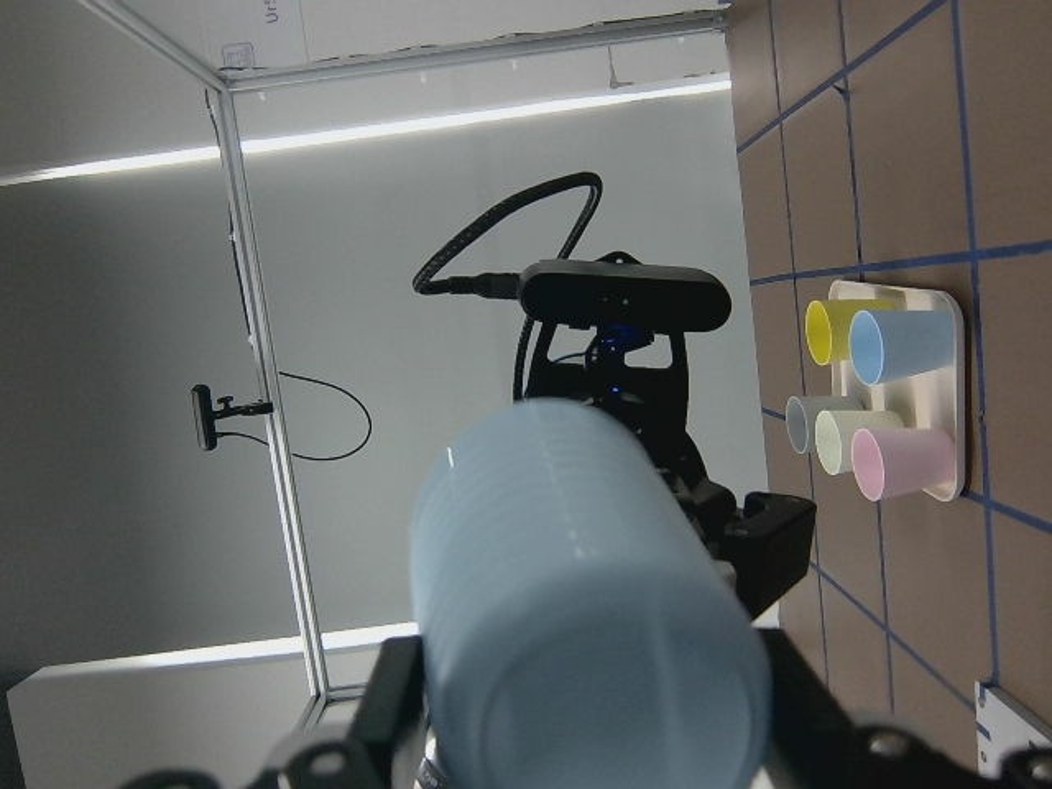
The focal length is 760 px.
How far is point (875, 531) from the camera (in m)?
1.004
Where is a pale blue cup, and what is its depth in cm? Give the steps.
Position in the image: (896, 344)
Edge pixels: (902, 311), (902, 377)
Size in pixels = 377 - 311 = 66 px
Actual size ~ 6.5 cm
Distance = focal length * actual size / size in pixels = 760 * 6.5 / 66 = 74.8 cm
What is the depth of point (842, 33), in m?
0.920
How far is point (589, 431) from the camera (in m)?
0.182
